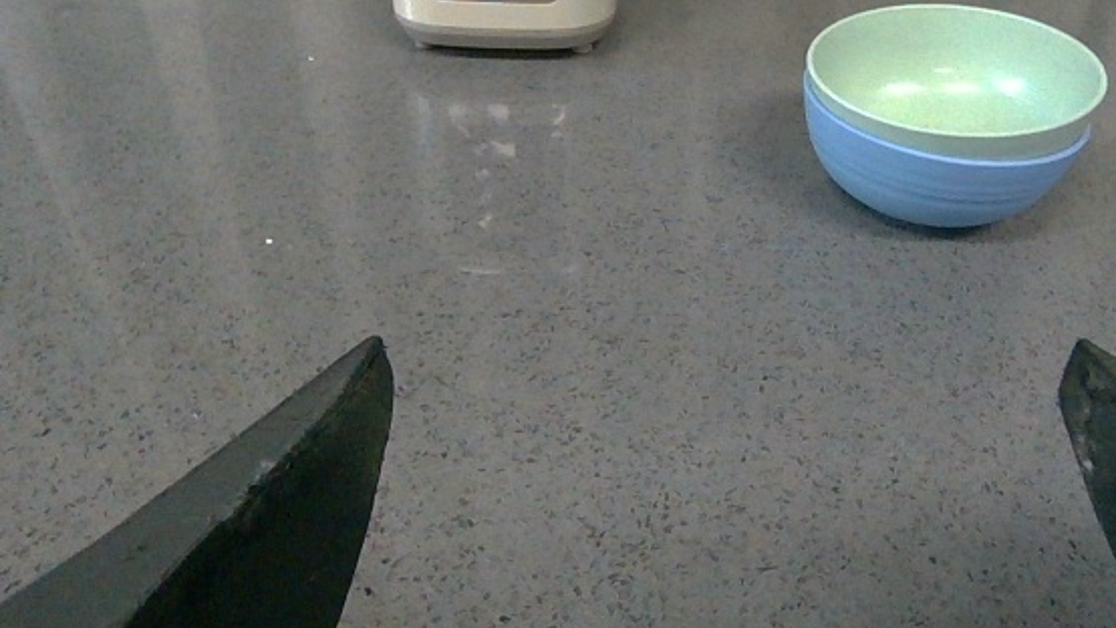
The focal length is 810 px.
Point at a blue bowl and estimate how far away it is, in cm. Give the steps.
Position in the image: (911, 186)
Opposite edges: (812, 141), (1054, 185)
Size in pixels = sqrt((1054 - 812)^2 + (185 - 141)^2) = 246 px
Real size: about 10.9 cm
Distance from the camera = focal length * real size / size in pixels = 810 * 10.9 / 246 = 35.9 cm
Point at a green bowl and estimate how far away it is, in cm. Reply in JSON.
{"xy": [955, 81], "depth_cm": 44.3}
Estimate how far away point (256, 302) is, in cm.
32.8
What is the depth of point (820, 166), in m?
0.434
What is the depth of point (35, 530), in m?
0.239
